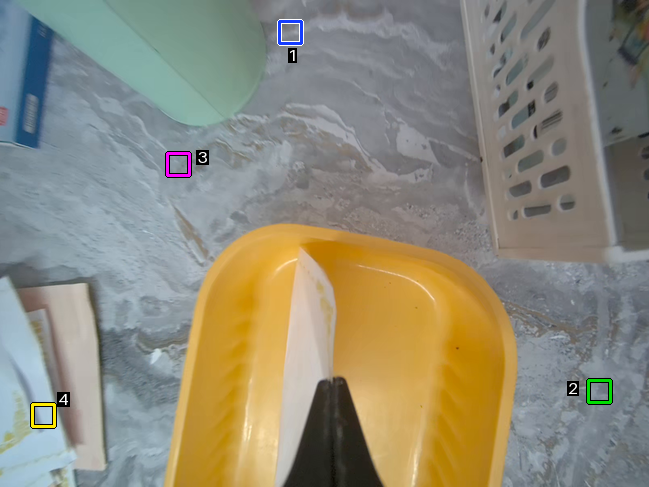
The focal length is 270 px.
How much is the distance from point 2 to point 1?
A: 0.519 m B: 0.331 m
B
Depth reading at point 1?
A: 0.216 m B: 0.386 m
A
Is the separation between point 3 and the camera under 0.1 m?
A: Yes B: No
B
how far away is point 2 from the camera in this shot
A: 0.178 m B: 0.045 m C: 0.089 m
A
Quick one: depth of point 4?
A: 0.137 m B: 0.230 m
B
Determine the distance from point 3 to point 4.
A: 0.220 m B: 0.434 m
A
